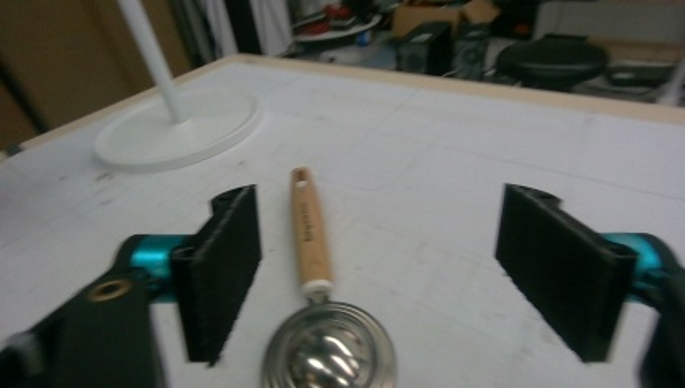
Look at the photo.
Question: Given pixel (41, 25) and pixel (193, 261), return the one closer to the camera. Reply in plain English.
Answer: The closer one is pixel (193, 261).

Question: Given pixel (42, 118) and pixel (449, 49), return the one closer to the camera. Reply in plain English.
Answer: The closer one is pixel (42, 118).

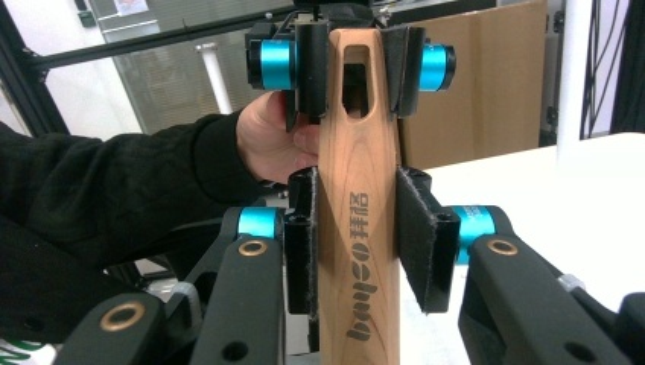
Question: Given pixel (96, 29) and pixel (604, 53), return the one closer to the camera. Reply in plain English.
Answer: The closer one is pixel (604, 53).

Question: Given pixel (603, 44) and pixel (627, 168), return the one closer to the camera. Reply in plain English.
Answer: The closer one is pixel (627, 168).

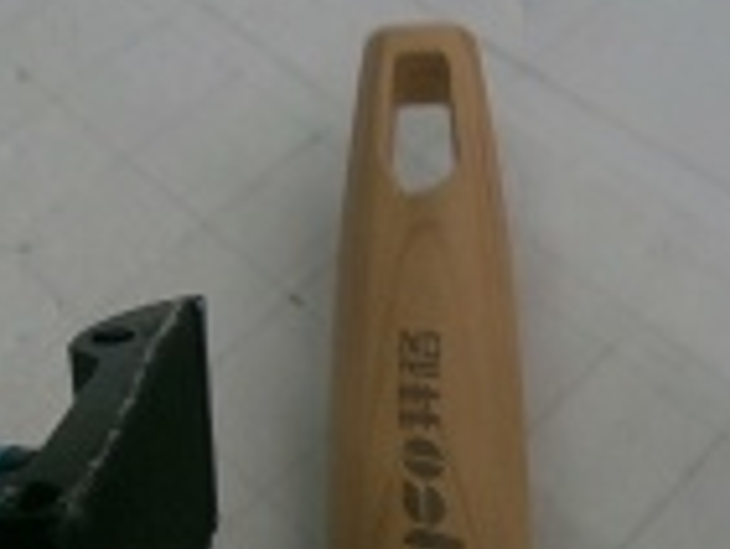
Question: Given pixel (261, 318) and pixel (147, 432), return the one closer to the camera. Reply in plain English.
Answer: The closer one is pixel (147, 432).

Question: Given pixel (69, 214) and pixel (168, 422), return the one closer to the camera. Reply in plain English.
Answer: The closer one is pixel (168, 422).

